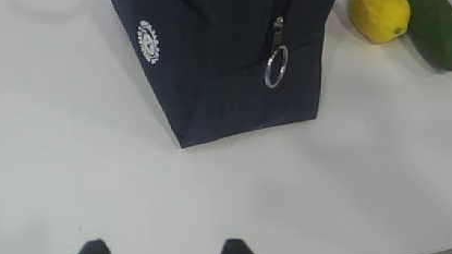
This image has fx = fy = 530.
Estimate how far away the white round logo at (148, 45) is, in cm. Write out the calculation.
Actual size: about 3.5 cm
Edges: (142, 20), (154, 64)
Size in pixels = sqrt((154 - 142)^2 + (64 - 20)^2) = 46 px
Depth = focal length * actual size / size in pixels = 530 * 3.5 / 46 = 40.3 cm
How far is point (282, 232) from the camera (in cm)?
38.2
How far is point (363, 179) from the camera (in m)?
0.41
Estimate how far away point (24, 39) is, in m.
0.50
